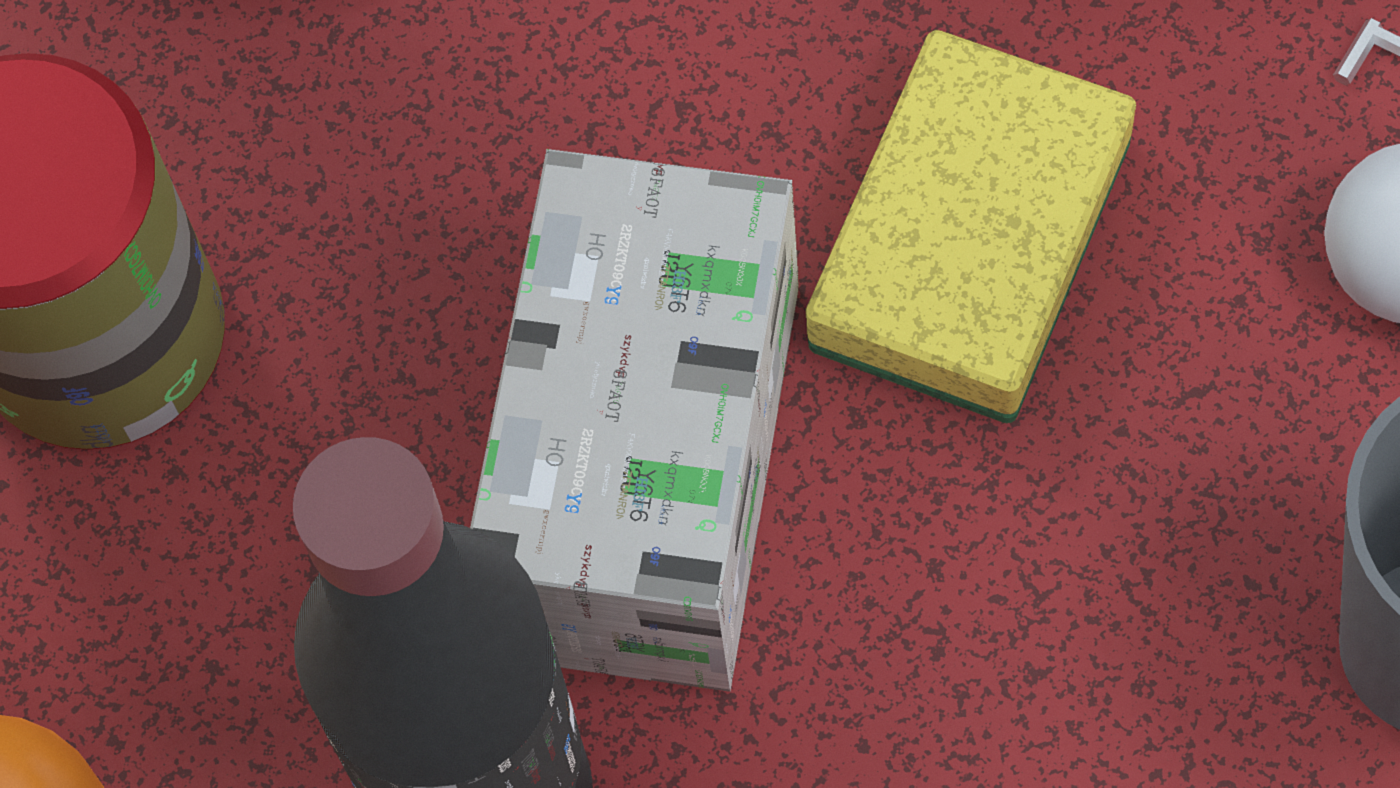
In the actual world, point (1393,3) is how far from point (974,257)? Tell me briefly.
Straight line: 160 millimetres.
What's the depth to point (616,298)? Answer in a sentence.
I'd say 908 millimetres.
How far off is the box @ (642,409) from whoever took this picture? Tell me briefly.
About 896 millimetres.
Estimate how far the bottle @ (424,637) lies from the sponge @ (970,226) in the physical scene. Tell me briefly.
approx 264 millimetres
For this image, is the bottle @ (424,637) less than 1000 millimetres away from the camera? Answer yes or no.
yes
